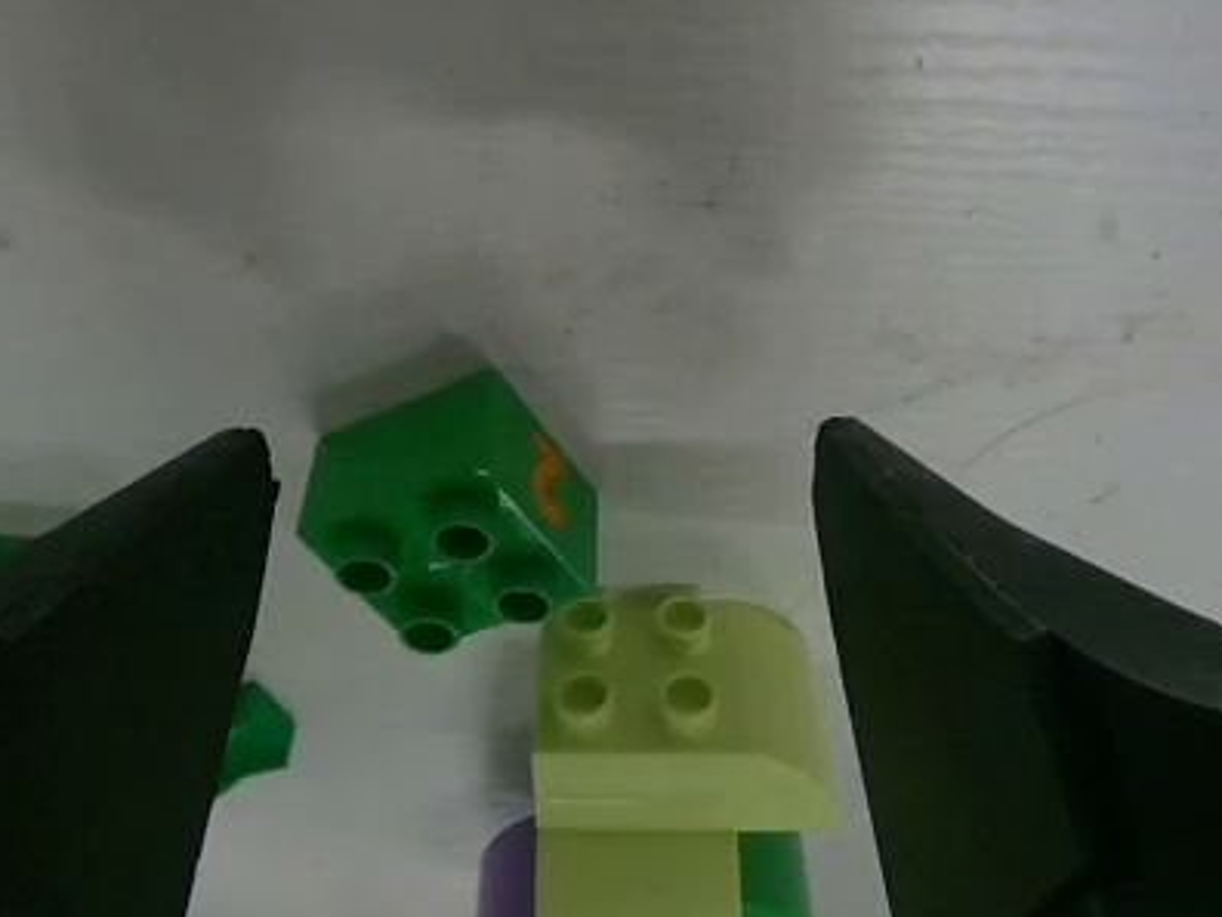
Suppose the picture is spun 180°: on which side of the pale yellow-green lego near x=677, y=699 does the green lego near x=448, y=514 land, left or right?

Right

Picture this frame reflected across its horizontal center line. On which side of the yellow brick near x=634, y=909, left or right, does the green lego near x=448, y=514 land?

Left

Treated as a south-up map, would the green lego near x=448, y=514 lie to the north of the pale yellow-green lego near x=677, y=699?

No

